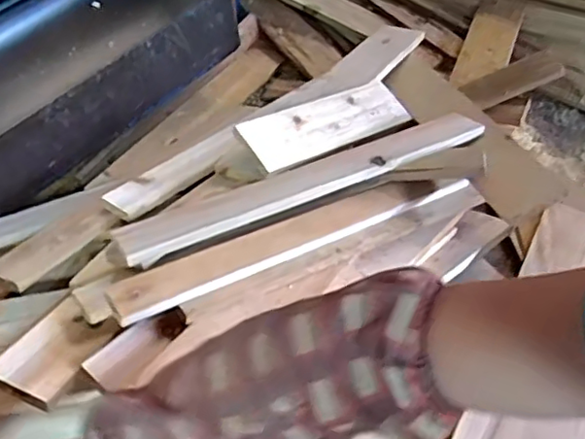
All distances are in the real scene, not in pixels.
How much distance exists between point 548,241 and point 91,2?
72.2 centimetres

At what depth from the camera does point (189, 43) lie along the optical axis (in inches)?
35.94

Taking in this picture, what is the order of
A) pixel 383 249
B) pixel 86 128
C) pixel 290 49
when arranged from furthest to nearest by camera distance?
pixel 290 49
pixel 86 128
pixel 383 249

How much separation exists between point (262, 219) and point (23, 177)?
344 mm

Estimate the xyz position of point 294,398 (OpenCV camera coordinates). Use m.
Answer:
(0.001, 0.098, 0.356)

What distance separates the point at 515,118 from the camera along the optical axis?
35.02 inches

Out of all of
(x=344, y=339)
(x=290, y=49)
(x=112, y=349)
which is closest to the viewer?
(x=344, y=339)

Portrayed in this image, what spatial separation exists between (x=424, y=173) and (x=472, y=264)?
134mm

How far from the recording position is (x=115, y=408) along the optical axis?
0.375 metres

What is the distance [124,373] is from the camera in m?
0.582

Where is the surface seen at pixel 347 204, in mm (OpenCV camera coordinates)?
(66, -19, 766)

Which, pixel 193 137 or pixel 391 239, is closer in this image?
pixel 391 239

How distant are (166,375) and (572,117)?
89.6 cm

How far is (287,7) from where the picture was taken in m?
1.203

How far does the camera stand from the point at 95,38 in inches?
34.49

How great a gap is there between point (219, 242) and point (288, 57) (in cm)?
57.3

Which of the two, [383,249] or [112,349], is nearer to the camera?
[112,349]

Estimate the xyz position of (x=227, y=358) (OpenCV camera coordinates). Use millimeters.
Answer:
(-38, 81, 373)

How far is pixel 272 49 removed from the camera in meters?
1.177

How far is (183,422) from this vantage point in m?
0.361

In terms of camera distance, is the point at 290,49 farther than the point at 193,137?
Yes

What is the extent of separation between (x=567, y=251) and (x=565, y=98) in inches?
14.83

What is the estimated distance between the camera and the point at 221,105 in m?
1.021
